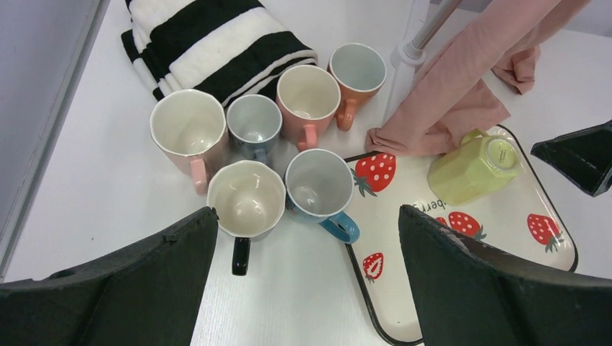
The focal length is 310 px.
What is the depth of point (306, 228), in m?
0.44
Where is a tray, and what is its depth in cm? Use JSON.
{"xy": [504, 220], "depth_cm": 48.9}
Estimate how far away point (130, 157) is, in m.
0.43
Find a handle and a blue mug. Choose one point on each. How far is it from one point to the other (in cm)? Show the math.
Handle: at (338, 225), depth ≈ 37.1 cm
Blue mug: at (253, 112), depth ≈ 40.8 cm
Gap across the image ≈ 17.9 cm
Depth gap = 40.8 − 37.1 = 3.7 cm
Total distance = √(gap across the image² + depth gap²) = √(17.9² + 3.7²) = 18.3 cm
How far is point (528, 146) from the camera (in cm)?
54.7
